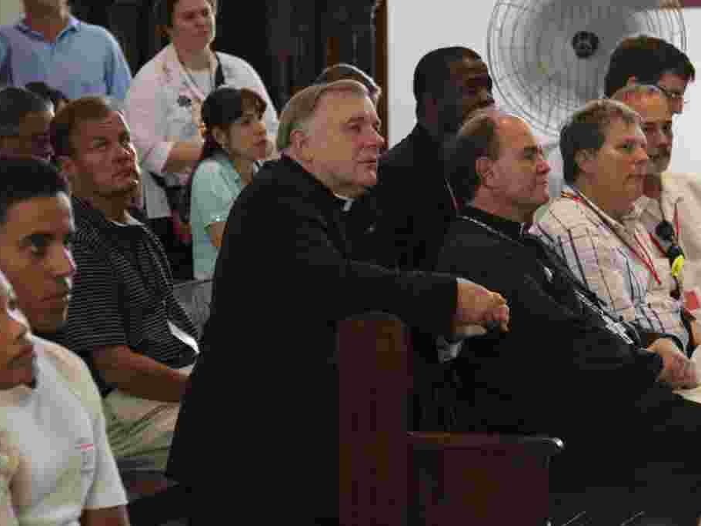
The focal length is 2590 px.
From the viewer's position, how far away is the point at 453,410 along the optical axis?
242 inches

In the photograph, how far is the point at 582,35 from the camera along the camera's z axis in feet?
35.0

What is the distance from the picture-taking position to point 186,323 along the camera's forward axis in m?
6.89

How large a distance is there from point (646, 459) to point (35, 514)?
3.20 m

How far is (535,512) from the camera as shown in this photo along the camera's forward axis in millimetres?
5530

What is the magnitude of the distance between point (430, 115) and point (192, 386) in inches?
107

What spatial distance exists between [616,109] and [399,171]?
2.21 feet

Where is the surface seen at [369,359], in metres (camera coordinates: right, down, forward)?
(0.04, 0.20, 5.38)

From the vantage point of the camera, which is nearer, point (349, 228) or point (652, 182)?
point (349, 228)

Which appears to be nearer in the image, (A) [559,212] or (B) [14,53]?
(A) [559,212]

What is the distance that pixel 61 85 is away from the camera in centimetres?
925

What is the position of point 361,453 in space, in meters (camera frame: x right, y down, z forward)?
(0.02, 0.40, 5.49)

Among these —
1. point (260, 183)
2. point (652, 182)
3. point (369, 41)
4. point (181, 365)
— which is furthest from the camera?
point (369, 41)

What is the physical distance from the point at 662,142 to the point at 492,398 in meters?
2.54

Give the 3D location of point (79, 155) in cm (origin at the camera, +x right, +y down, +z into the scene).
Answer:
(-68, -27, 649)

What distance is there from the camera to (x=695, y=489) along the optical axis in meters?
7.04

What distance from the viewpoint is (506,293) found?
6.18 meters

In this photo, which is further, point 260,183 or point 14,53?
point 14,53

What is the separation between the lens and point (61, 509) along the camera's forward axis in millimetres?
3941

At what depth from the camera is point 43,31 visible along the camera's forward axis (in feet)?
30.3

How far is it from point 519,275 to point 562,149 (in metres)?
1.55

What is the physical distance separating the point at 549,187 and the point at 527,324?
4578mm

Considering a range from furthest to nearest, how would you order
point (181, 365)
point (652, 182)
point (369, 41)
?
point (369, 41) > point (652, 182) > point (181, 365)
